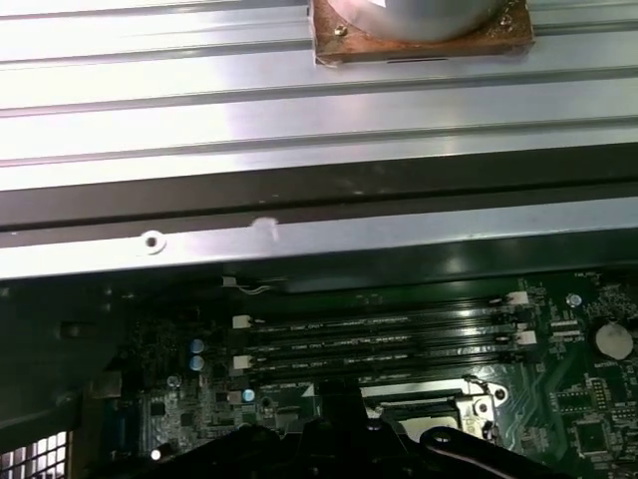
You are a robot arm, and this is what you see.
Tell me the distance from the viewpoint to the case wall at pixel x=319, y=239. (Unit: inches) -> 3.1
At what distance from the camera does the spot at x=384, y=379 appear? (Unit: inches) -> 8.4
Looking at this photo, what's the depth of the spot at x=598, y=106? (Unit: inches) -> 10.8
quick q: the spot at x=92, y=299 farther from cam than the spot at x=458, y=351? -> No.
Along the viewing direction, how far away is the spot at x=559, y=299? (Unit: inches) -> 8.9
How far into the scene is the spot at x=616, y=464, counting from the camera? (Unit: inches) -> 8.1
